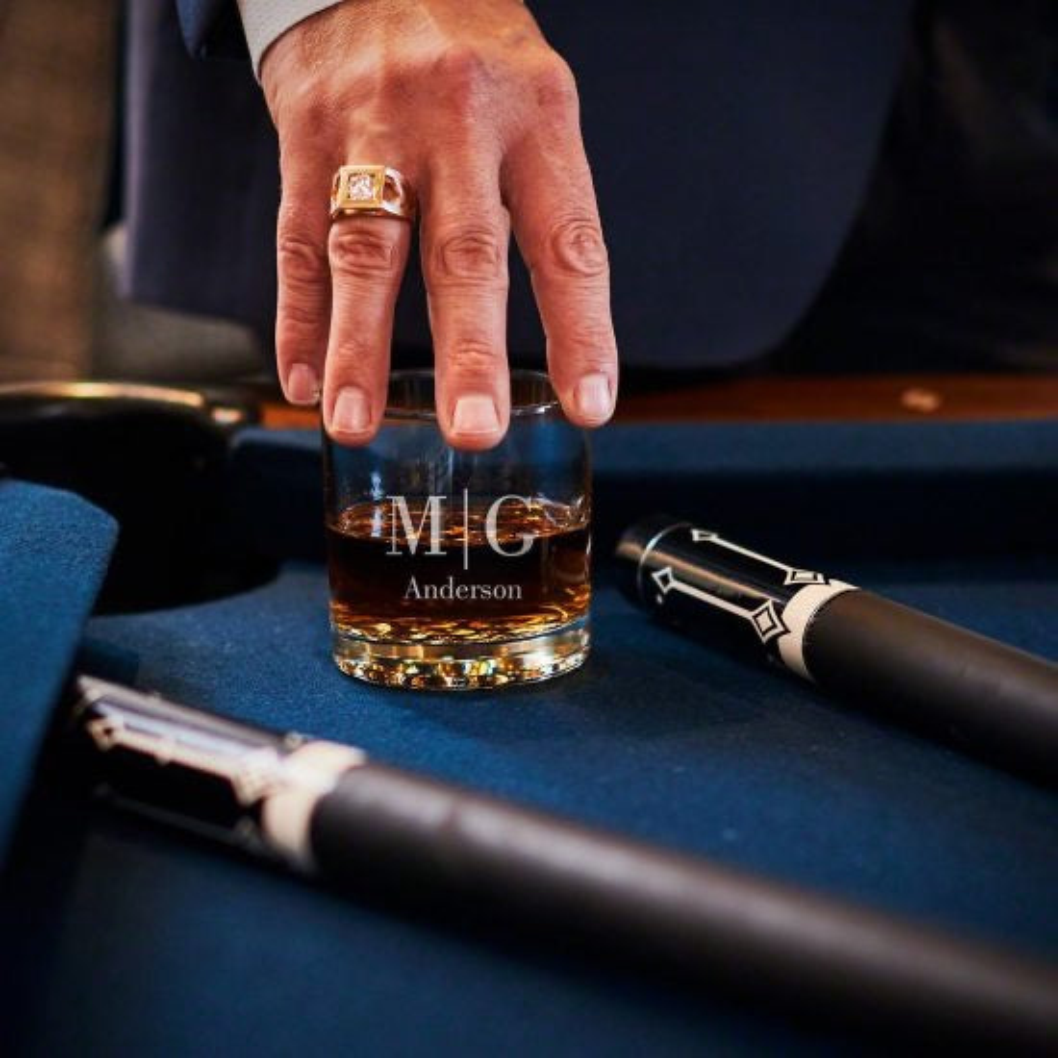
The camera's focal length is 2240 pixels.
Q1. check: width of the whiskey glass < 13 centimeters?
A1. yes

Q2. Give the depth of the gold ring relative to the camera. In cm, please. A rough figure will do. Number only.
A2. 68

